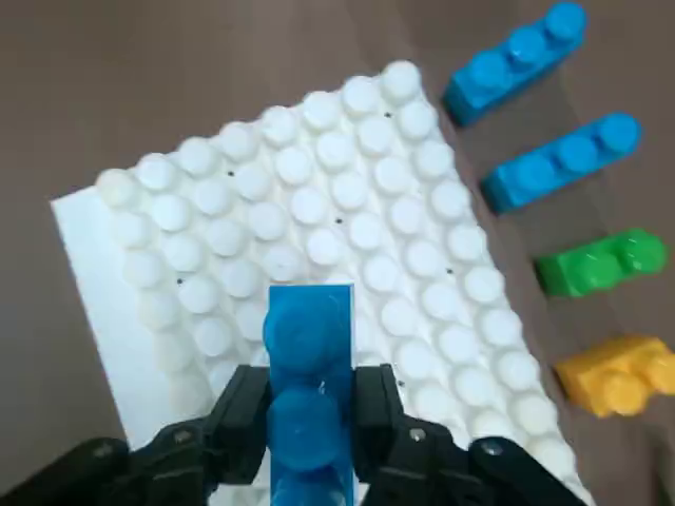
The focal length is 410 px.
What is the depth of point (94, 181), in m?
0.320
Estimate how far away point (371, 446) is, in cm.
10.8
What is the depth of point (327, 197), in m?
0.292
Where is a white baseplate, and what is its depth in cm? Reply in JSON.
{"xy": [339, 189], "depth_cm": 28.8}
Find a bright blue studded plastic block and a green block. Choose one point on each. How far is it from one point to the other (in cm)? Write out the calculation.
Bright blue studded plastic block: pixel (523, 179), depth ≈ 27.2 cm
Green block: pixel (596, 266), depth ≈ 26.7 cm
Difference across the image ≈ 7.4 cm
Depth difference = 27.2 - 26.7 = 0.5 cm
Total distance = √(difference across the image² + depth difference²) = √(7.4² + 0.5²) = 7.4 cm
